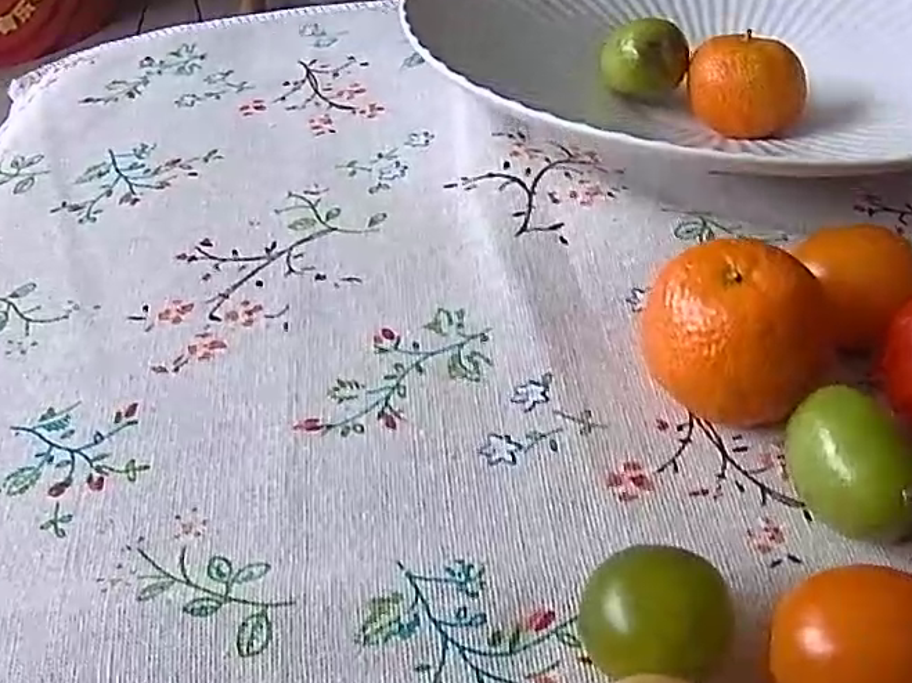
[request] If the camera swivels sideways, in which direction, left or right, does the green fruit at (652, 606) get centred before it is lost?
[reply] right
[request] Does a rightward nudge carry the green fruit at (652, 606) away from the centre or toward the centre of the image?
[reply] away from the centre
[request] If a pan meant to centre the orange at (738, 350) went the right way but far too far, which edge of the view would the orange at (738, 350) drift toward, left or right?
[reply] left
